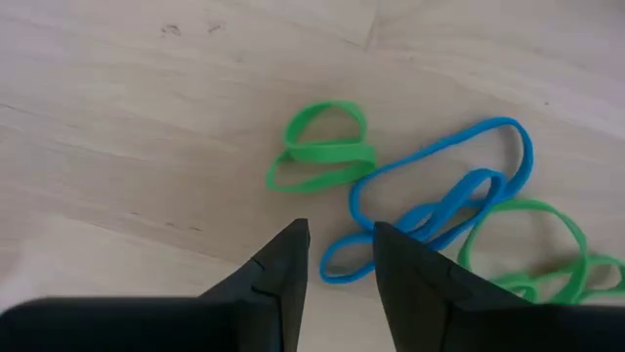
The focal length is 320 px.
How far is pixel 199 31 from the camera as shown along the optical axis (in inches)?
4.41

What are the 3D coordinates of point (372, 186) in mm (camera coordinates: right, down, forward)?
(23, 3, 126)

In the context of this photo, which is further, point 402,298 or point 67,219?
point 67,219

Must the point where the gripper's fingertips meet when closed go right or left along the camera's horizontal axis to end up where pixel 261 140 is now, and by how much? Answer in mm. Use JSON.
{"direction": "left", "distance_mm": 31}

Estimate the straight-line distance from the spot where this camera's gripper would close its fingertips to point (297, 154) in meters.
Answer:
0.032

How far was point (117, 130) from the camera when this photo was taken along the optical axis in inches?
4.65

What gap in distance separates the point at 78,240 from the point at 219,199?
2.35 inches

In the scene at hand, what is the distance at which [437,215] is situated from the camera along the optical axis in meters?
0.124

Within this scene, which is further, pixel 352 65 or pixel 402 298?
pixel 352 65

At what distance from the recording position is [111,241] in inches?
4.99

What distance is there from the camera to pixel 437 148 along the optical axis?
4.75 inches

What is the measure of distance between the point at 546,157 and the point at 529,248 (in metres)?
0.039

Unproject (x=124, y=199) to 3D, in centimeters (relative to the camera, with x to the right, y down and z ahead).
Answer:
(-7.4, 0.9, 12.4)

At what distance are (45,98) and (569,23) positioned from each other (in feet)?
0.640

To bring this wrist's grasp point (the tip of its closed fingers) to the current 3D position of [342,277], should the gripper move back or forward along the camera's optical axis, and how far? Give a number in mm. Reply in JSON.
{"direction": "forward", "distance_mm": 22}

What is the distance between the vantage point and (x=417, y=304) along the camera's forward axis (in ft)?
0.238

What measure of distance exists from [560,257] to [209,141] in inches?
6.03

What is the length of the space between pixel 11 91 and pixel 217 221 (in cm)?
8.7

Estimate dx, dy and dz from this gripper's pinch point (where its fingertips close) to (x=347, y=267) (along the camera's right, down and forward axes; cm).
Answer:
(0.3, 1.9, 2.4)

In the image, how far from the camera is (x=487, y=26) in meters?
0.115

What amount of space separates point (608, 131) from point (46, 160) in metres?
0.219

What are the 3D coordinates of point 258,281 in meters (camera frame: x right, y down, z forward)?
(-0.011, 0.021, 0.063)

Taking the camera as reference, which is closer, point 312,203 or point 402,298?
point 402,298

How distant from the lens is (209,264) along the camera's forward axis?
130 millimetres

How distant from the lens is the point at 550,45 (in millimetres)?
117
